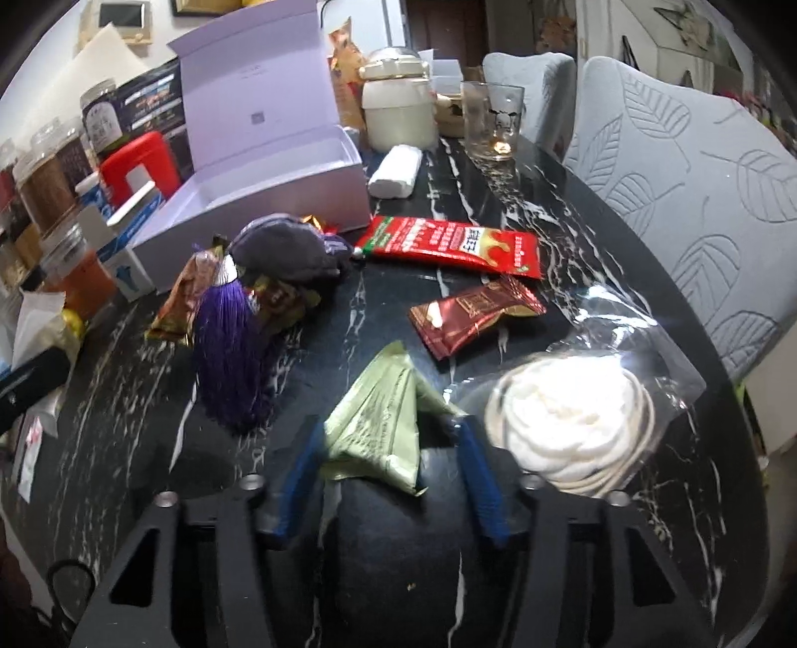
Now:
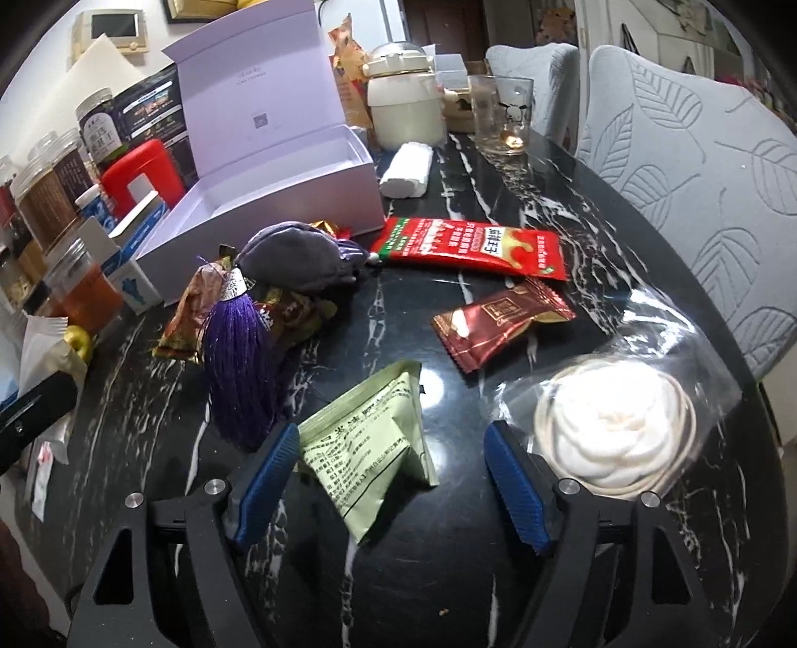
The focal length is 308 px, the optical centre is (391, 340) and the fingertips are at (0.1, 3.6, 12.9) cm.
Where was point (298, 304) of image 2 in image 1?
[283, 292]
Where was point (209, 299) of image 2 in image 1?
[202, 285]
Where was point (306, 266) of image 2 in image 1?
[294, 257]
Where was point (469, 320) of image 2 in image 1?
[443, 312]
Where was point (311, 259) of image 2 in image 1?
[299, 251]
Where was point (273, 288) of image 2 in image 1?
[262, 276]
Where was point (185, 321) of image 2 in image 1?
[177, 305]
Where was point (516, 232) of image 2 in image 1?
[495, 233]
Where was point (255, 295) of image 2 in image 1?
[245, 281]
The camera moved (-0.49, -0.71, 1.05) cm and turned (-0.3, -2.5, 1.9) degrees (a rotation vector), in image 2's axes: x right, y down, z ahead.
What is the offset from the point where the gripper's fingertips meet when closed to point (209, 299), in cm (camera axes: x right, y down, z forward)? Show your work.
Same point in image 1: (202, 285)
Lens distortion: too large to triangulate
Depth by eye: about 14.8 cm
Right of the camera: about -10.1 cm
Down from the camera: about -2.2 cm
Offset = (right, down, depth) - fingertips = (-10.1, -2.2, 14.8) - (0.1, 3.6, 12.9) = (-10.2, -5.8, 1.9) cm
Between the fingers? no
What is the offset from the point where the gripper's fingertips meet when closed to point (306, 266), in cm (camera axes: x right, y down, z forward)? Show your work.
Same point in image 1: (294, 257)
Lens distortion: small
Corrected for the turn = (294, 257) rotated by (0.3, 2.5, -1.9) degrees = (306, 259)
Parallax in y = 259 - 266 = -7 px, too small to triangulate
Depth by eye: about 15.4 cm
Right of the camera: about -4.5 cm
Down from the camera: about -3.9 cm
Offset = (right, down, depth) - fingertips = (-4.5, -3.9, 15.4) - (0.1, 3.6, 12.9) = (-4.6, -7.5, 2.5) cm
Between the fingers? no
